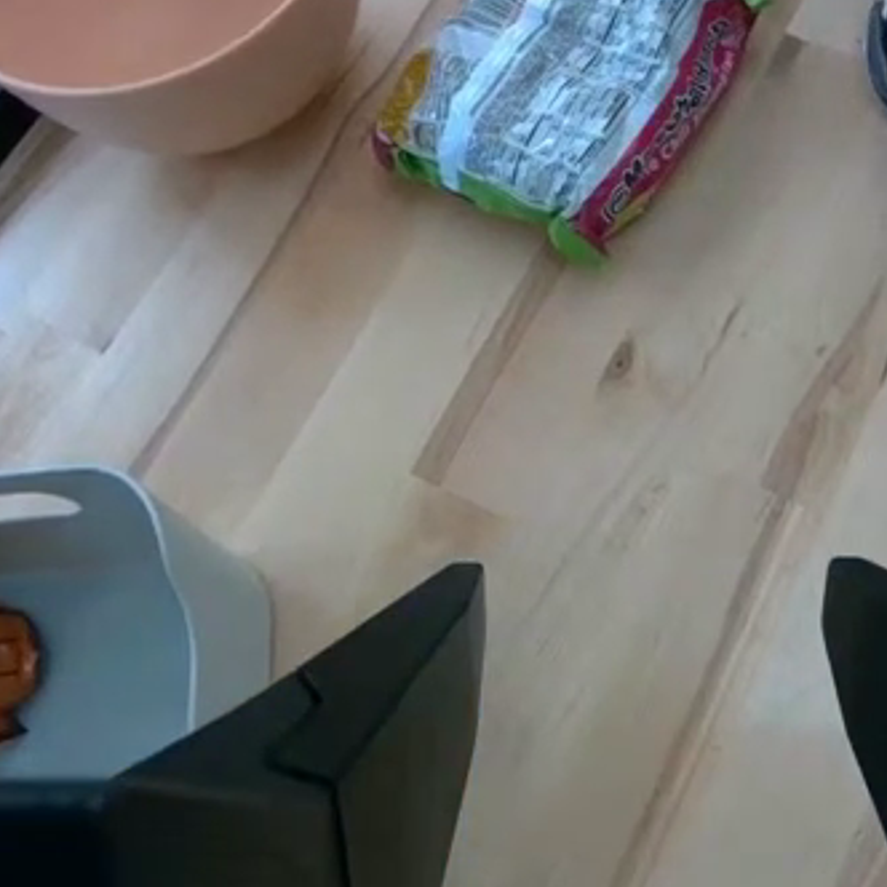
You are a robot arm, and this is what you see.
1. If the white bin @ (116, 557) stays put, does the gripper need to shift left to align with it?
Yes.
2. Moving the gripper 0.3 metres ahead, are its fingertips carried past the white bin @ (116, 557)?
Yes.
